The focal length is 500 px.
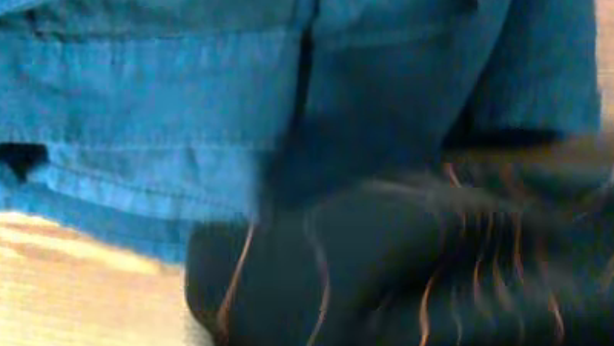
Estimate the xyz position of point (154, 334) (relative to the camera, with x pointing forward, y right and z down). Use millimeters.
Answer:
(229, -72, 76)

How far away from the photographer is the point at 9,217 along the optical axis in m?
0.249

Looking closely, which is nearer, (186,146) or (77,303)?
(186,146)

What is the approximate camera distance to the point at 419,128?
0.177m

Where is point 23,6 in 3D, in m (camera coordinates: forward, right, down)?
(0.172, -0.100, -0.058)

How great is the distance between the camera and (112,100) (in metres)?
0.184

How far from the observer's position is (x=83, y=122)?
0.183 meters

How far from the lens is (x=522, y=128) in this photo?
0.186 metres

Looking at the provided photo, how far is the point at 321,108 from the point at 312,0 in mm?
39

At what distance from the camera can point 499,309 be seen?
0.183m

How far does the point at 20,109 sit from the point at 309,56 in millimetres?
109

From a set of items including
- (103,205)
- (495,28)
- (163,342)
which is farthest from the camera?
(163,342)

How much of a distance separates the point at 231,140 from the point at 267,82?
25mm

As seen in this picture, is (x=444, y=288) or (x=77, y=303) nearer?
(x=444, y=288)

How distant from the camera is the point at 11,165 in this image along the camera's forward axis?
197mm

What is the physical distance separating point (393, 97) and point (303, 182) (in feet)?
0.145

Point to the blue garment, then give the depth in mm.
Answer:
(171,56), 182 mm

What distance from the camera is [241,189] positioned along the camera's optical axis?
196 millimetres
